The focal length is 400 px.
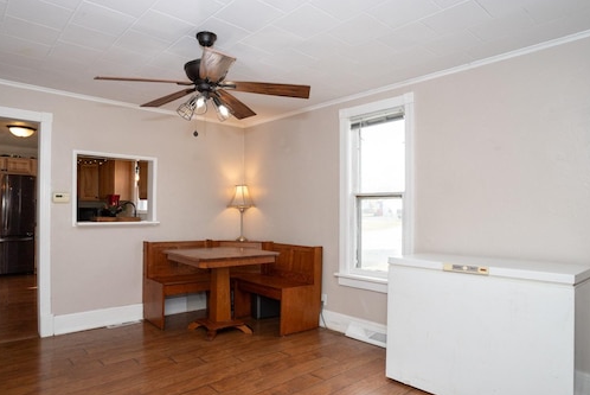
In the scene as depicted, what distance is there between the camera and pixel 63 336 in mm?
3761

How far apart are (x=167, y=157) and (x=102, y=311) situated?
6.11ft

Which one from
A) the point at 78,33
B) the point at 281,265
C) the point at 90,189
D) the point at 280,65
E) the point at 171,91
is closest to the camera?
the point at 78,33

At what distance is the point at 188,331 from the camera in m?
3.96

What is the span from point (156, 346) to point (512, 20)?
3.69 metres

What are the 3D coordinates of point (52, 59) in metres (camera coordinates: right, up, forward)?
(-1.92, 1.09, 3.07)

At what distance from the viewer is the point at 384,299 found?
148 inches

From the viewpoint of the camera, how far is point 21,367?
2.99 m

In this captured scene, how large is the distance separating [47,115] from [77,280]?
168 cm

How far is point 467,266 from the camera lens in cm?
259

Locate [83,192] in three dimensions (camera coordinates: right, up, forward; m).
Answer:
(-4.00, 0.09, 7.29)

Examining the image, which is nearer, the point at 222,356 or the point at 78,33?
the point at 78,33

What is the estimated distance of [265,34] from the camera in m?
2.69

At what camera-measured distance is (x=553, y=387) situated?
223 cm

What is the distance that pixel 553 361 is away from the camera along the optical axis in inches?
88.3

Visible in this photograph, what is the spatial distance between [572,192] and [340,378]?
6.74 ft

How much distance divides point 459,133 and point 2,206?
25.2 ft

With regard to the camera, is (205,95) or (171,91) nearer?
(205,95)

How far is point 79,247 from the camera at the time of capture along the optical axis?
13.1 ft

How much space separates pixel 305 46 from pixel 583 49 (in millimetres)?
1847

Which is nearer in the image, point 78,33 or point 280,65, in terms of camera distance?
point 78,33

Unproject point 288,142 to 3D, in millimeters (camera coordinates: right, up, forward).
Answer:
(-84, 650, 4761)

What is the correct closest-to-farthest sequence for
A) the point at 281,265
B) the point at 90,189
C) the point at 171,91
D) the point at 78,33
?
the point at 78,33, the point at 171,91, the point at 281,265, the point at 90,189
